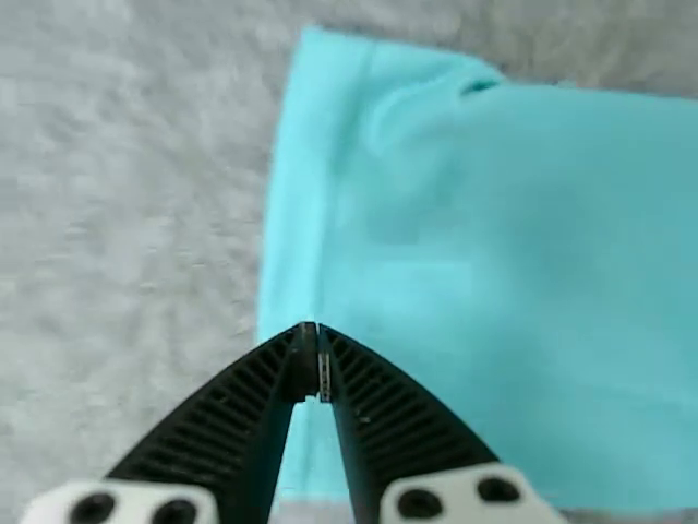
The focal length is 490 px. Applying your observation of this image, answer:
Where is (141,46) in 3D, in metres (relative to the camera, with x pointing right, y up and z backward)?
(-0.052, 0.056, -0.133)

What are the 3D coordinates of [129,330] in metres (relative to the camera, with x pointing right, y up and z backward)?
(-0.069, -0.024, -0.166)

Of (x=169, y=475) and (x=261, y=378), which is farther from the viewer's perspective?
(x=261, y=378)

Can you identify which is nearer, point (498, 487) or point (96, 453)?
point (498, 487)

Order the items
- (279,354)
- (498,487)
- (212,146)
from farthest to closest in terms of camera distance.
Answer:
1. (212,146)
2. (279,354)
3. (498,487)

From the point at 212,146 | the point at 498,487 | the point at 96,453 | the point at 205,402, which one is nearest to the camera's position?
the point at 498,487

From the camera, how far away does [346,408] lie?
98 millimetres

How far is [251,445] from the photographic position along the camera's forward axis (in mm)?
88

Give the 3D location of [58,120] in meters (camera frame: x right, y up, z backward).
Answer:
(-0.078, 0.038, -0.140)

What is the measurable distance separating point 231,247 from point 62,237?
0.170ft

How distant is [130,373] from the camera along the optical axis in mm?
173

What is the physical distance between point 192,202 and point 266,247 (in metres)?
0.028

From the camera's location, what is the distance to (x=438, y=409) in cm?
9.5

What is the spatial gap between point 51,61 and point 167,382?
0.106 metres

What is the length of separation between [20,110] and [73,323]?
68 mm

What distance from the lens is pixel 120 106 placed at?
139 mm

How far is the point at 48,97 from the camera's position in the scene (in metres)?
0.138

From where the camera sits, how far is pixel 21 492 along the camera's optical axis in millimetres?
198

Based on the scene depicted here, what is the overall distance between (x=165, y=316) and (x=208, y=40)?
0.086 metres

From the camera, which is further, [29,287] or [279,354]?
[29,287]

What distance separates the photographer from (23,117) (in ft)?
0.459

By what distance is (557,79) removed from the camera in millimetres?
137

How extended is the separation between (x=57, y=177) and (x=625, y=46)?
164 mm
